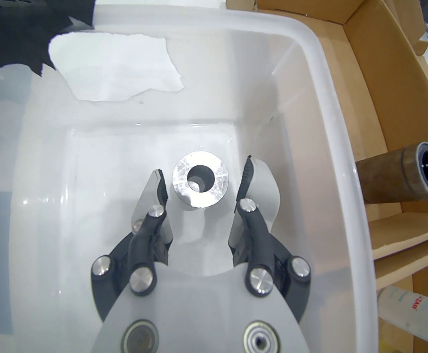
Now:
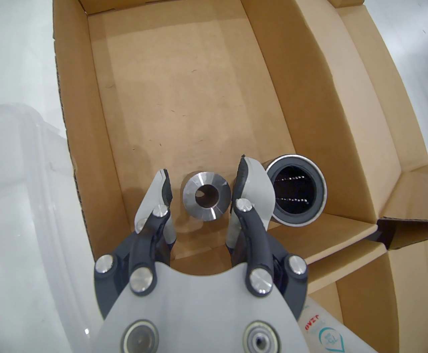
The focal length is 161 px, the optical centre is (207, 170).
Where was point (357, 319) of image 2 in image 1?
out of view
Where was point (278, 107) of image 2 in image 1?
[376, 117]
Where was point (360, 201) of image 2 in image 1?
out of view
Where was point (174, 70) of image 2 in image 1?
hidden
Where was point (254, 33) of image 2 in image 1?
[356, 56]
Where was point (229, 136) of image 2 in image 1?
hidden
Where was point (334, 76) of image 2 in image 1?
out of view
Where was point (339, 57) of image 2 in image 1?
out of view
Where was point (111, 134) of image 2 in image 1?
hidden
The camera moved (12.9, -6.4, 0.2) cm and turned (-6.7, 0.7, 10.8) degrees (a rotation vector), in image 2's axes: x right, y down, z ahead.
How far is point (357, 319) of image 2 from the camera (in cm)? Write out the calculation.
Same point in image 1: out of view, so can't triangulate
Depth by eye ≈ 15.4 cm
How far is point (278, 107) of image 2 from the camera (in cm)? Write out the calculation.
Same point in image 1: (376, 117)
Lens distortion: too large to triangulate
Depth by eye ≈ 19.2 cm
